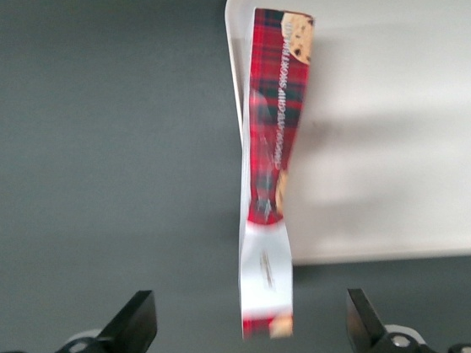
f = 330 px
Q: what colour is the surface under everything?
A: it's a dark grey with a slightly greenish tint.
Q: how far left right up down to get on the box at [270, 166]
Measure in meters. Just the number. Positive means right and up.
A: [0.011, 0.055]
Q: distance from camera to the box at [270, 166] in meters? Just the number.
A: 0.222
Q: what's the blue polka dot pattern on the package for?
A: it's not polka dots, it's red tartan
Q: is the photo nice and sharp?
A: no, it's a bit blurry, and the lettering on the package is hard to read.
